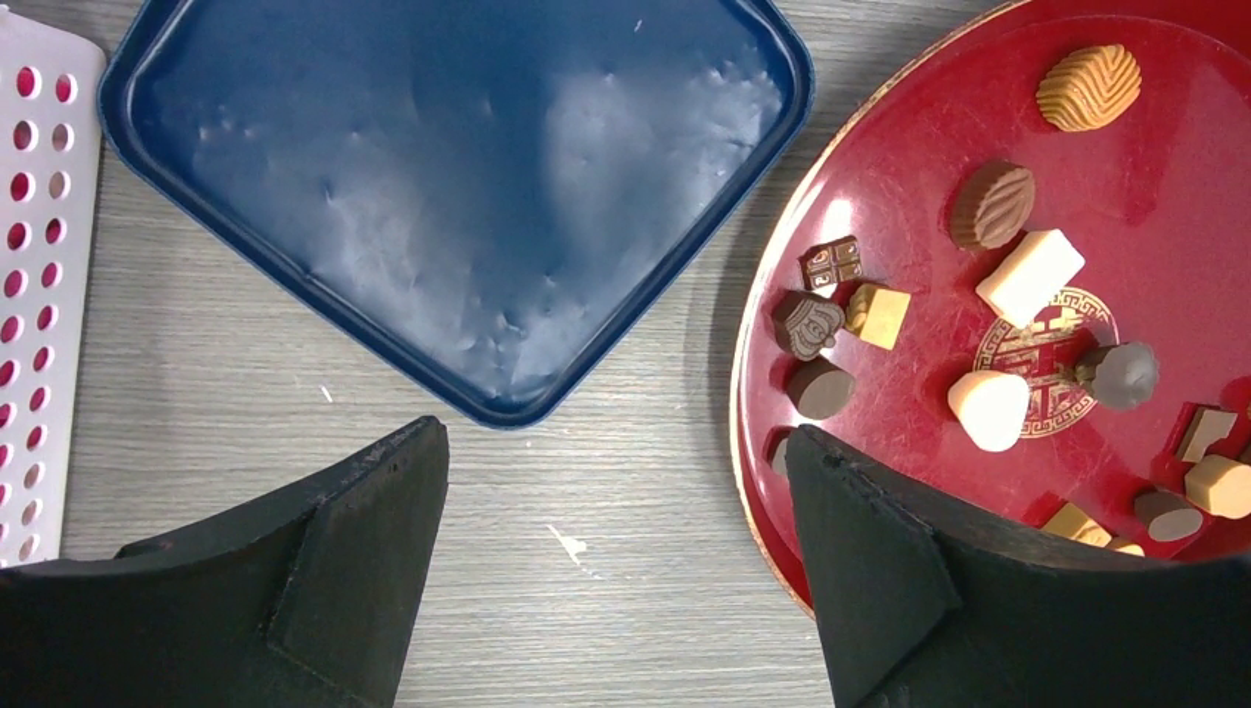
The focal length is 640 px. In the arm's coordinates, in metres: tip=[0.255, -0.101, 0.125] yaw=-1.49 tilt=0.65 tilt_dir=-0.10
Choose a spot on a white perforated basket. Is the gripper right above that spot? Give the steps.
White perforated basket: pixel (49, 59)
Going straight down, the gripper lands at: (581, 338)
Gap right in the image ≈ -0.156 m
Gap up in the image ≈ 0.094 m
Image right, in the arm's axes = (cos(yaw), sin(yaw)) = (cos(-1.49), sin(-1.49)) = (0.081, -0.997)
Image up, in the arm's axes = (-sin(yaw), cos(yaw)) = (0.997, 0.081)
Move = gap right × image right + gap up × image up = -0.156 × (0.081, -0.997) + 0.094 × (0.997, 0.081) = (0.081, 0.163) m
Goal = tip + move = (0.255, -0.101) + (0.081, 0.163) = (0.336, 0.062) m
Distance to move = √(0.081² + 0.163²) = 0.182 m
Lined up (within 0.02 m)? 0.182 ≥ 0.02, so no
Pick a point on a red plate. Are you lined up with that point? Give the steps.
Red plate: pixel (1144, 180)
Going straight down, the gripper lands at: (581, 338)
Gap right in the image ≈ 0.236 m
Gap up in the image ≈ 0.062 m
Image right, in the arm's axes = (cos(yaw), sin(yaw)) = (cos(-1.49), sin(-1.49)) = (0.081, -0.997)
Image up, in the arm's axes = (-sin(yaw), cos(yaw)) = (0.997, 0.081)
Move = gap right × image right + gap up × image up = 0.236 × (0.081, -0.997) + 0.062 × (0.997, 0.081) = (0.081, -0.230) m
Goal = tip + move = (0.255, -0.101) + (0.081, -0.230) = (0.336, -0.331) m
Distance to move = √(0.081² + (-0.230)²) = 0.244 m
Lined up (within 0.02 m)? 0.244 ≥ 0.02, so no
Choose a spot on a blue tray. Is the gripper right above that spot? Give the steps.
Blue tray: pixel (471, 162)
Going straight down, the gripper lands at: (581, 338)
Gap right in the image ≈ -0.039 m
Gap up in the image ≈ 0.067 m
Image right, in the arm's axes = (cos(yaw), sin(yaw)) = (cos(-1.49), sin(-1.49)) = (0.081, -0.997)
Image up, in the arm's axes = (-sin(yaw), cos(yaw)) = (0.997, 0.081)
Move = gap right × image right + gap up × image up = -0.039 × (0.081, -0.997) + 0.067 × (0.997, 0.081) = (0.064, 0.044) m
Goal = tip + move = (0.255, -0.101) + (0.064, 0.044) = (0.319, -0.057) m
Distance to move = √(0.064² + 0.044²) = 0.078 m
Lined up (within 0.02 m)? 0.078 ≥ 0.02, so no
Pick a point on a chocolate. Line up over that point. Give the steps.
Chocolate: pixel (992, 207)
Going straight down, the gripper lands at: (581, 338)
Gap right in the image ≈ 0.159 m
Gap up in the image ≈ 0.051 m
Image right, in the arm's axes = (cos(yaw), sin(yaw)) = (cos(-1.49), sin(-1.49)) = (0.081, -0.997)
Image up, in the arm's axes = (-sin(yaw), cos(yaw)) = (0.997, 0.081)
Move = gap right × image right + gap up × image up = 0.159 × (0.081, -0.997) + 0.051 × (0.997, 0.081) = (0.064, -0.154) m
Goal = tip + move = (0.255, -0.101) + (0.064, -0.154) = (0.319, -0.255) m
Distance to move = √(0.064² + (-0.154)²) = 0.167 m
Already lined up (within 0.02 m)? 0.167 ≥ 0.02, so no
